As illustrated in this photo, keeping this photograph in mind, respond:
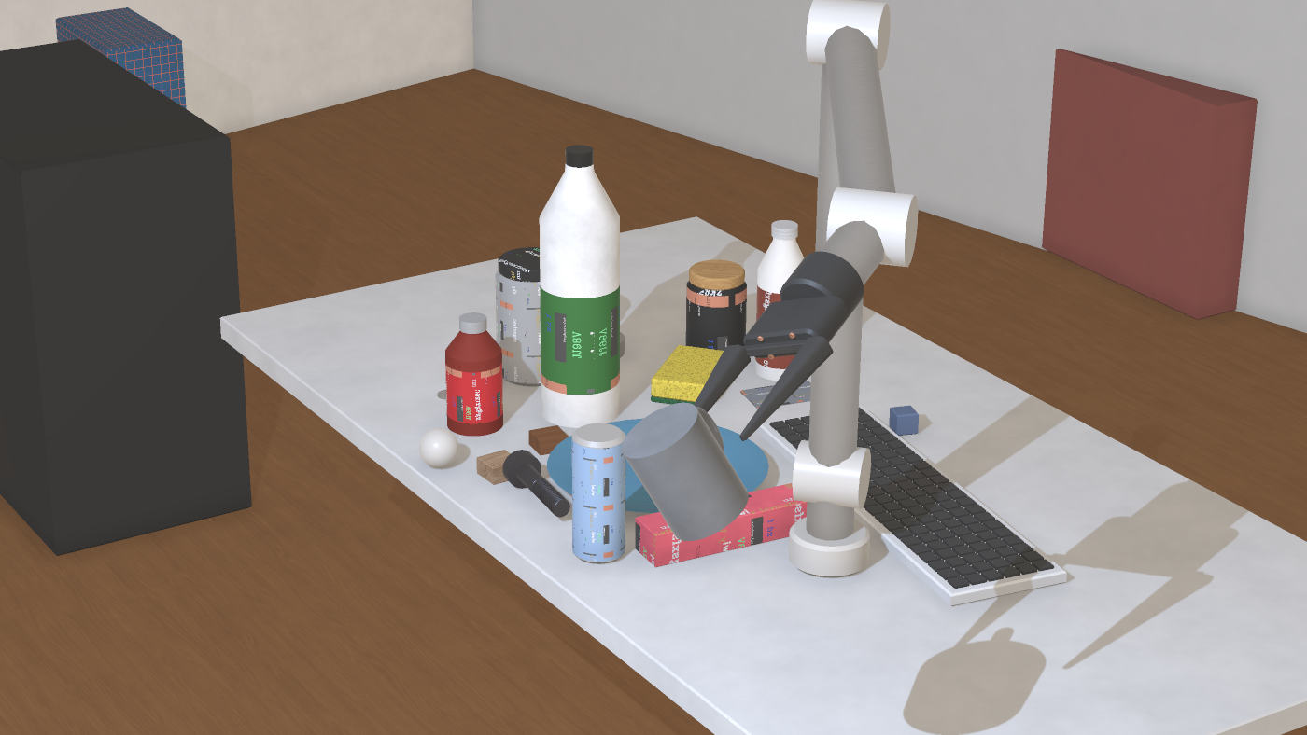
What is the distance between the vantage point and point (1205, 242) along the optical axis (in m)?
5.311

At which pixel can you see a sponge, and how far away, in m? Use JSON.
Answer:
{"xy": [683, 375], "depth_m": 2.983}

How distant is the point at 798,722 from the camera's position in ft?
7.678

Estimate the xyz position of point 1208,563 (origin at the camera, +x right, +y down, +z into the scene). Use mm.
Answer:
(555, 197, 2628)

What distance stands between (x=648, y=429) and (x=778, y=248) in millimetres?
1003

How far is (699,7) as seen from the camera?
6.310 meters

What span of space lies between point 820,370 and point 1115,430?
245.5 centimetres

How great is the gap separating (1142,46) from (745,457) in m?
2.857

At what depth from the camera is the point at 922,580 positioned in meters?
2.585

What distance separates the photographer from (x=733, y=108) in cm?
632.3

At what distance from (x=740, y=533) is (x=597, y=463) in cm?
17.7

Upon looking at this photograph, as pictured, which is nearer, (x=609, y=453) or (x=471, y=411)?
(x=609, y=453)

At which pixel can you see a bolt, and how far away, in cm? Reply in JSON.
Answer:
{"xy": [530, 478], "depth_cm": 273.8}

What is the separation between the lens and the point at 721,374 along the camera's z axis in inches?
83.30

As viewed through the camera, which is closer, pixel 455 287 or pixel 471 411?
pixel 471 411

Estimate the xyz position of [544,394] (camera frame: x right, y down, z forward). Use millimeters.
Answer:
(-121, 30, 2928)

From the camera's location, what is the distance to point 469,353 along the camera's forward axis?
2862mm

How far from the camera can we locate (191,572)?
4.333m

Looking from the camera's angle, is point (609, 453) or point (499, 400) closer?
point (609, 453)
